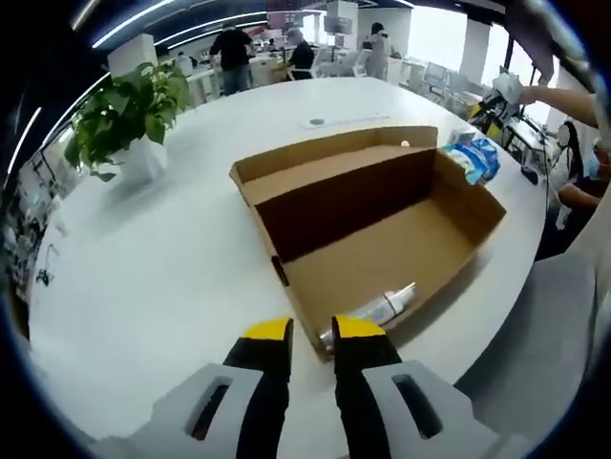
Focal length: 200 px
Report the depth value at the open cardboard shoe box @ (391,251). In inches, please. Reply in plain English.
The open cardboard shoe box @ (391,251) sits about 10.0 inches away.

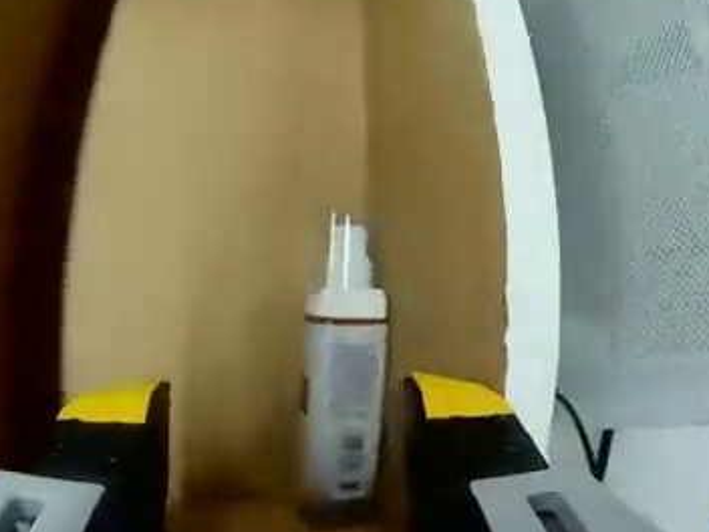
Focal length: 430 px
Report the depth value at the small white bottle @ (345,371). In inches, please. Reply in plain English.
The small white bottle @ (345,371) sits about 5.8 inches away.

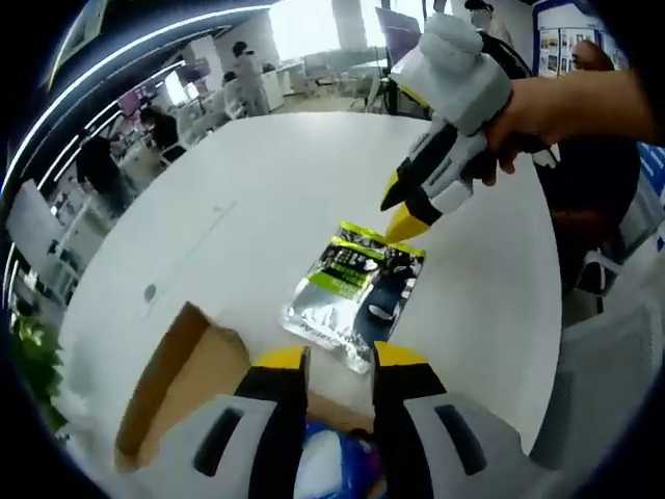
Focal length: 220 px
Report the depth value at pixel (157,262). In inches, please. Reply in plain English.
Pixel (157,262) sits about 12.7 inches away.

